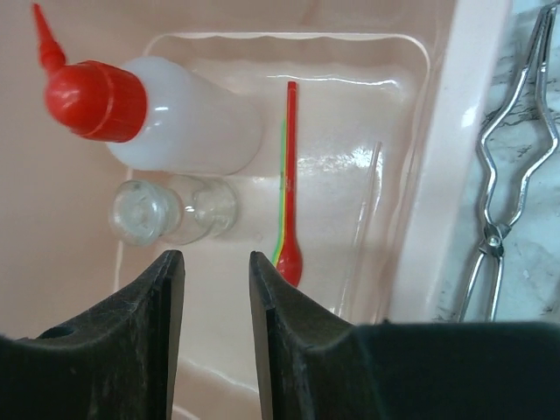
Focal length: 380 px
How far are the gripper fingertips from the red nozzle at (x=94, y=95)? A rough figure will do. Write numbers in words.
eight centimetres

How far are the tips of the gripper jaws from the red spoon at (x=290, y=264)? A rough figure will do. Write numbers in words.
twelve centimetres

In this picture, the bottle at (x=173, y=124) is left of the gripper or right?
left

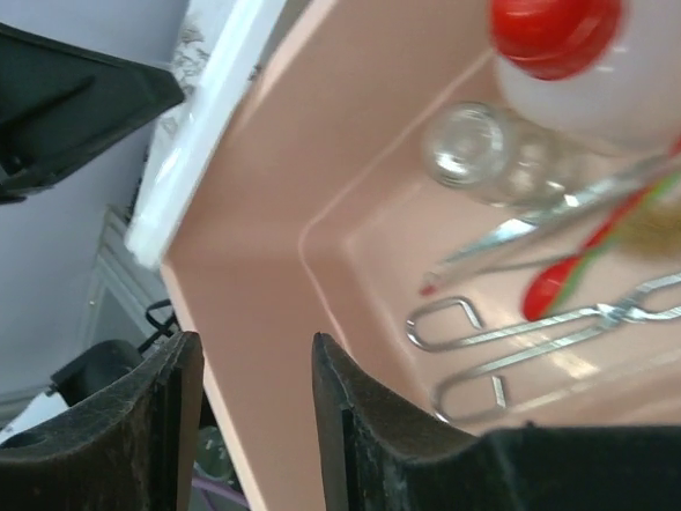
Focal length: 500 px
How far are the gripper fingertips from the tan-bristled brush at (x=673, y=228)? A rough figure will do. Write numbers in words.
twenty-two centimetres

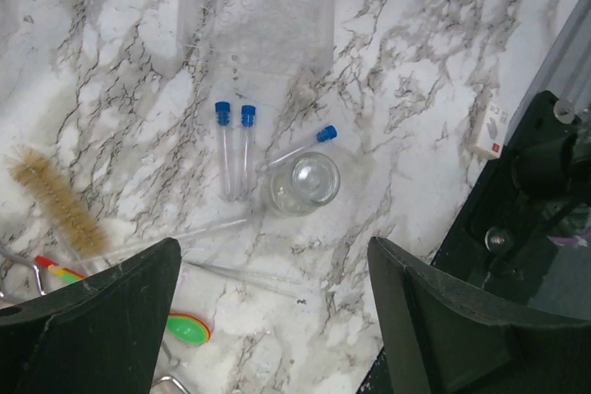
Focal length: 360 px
How far are the gripper fingertips from the brush at (x=34, y=172)? A rough figure will do. Write numbers in words.
twenty-one centimetres

